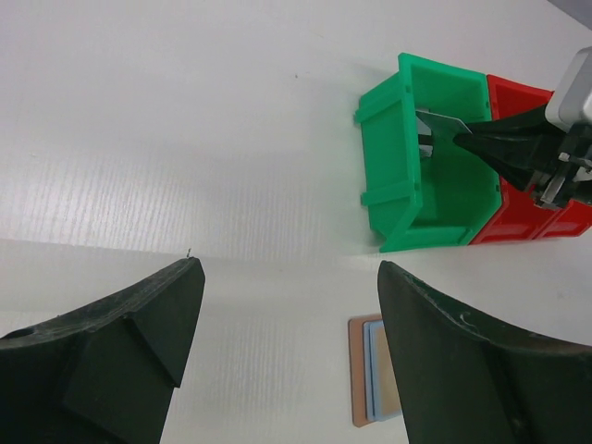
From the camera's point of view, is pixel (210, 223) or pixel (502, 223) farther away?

The farther one is pixel (502, 223).

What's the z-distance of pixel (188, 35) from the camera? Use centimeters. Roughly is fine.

The depth is 32 centimeters.

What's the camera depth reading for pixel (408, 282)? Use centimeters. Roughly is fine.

Close to 11 centimeters.

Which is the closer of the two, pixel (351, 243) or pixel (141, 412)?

That would be pixel (141, 412).

